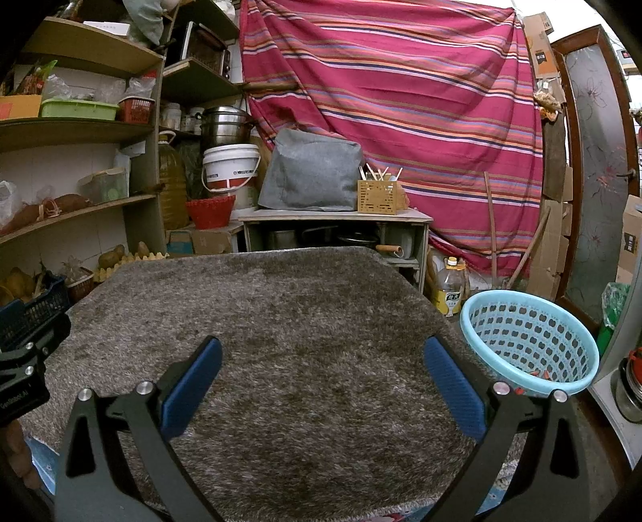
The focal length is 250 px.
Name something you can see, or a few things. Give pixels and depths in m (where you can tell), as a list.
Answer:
- yellow bottle (450, 287): 1.133 m
- low cabinet (337, 229): 1.093 m
- shaggy grey rug (289, 321): 0.336 m
- light blue perforated basket (530, 341)
- striped curtain (401, 100): 1.071 m

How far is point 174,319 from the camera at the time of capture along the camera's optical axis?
337mm

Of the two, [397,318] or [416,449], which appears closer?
[416,449]

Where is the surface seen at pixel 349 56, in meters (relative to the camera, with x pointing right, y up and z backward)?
(0.148, 1.116, -0.973)

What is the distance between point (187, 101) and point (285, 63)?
61.5 cm

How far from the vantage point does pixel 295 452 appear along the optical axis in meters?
0.147

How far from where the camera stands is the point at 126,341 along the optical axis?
26.5 cm

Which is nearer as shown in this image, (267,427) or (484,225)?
(267,427)

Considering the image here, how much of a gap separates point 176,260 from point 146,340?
0.347 meters

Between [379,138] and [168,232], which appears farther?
[379,138]

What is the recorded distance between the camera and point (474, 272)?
1.327m

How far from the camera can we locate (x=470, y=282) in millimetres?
1337

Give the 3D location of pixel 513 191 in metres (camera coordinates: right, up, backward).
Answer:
(1.191, 0.451, -1.149)

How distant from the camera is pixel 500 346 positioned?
0.372 m

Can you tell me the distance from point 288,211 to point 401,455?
3.352 ft

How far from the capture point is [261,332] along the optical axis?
12.21 inches

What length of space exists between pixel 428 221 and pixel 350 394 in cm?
82.0

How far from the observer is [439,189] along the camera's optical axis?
1.212 metres
